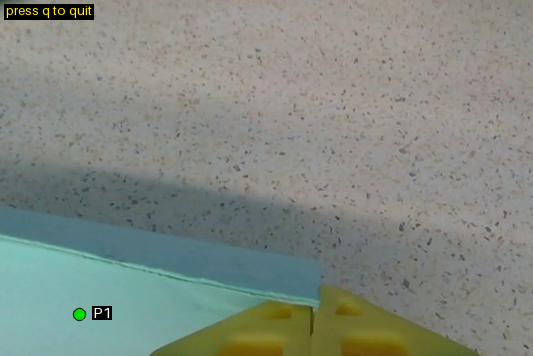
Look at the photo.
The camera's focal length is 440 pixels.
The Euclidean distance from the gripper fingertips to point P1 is 63 mm.
